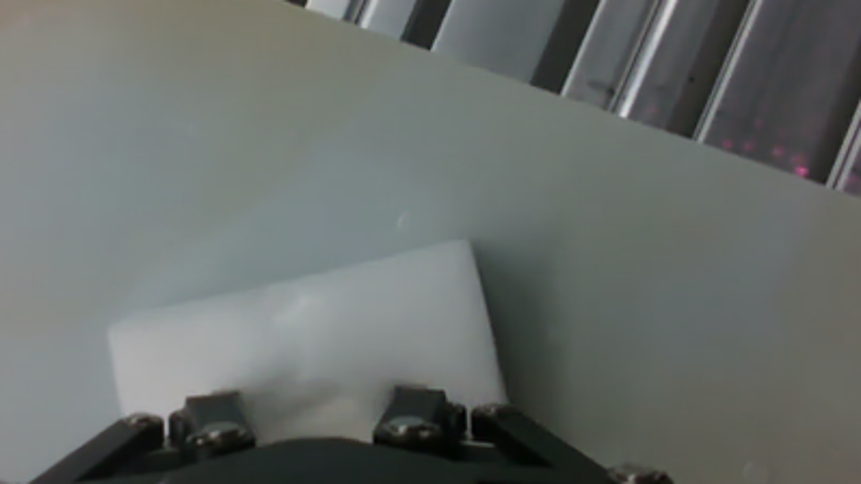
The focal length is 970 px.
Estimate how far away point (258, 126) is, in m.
0.290
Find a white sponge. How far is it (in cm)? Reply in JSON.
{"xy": [336, 335], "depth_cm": 26.1}
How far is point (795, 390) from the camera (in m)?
0.273
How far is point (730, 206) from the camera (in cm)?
27.7
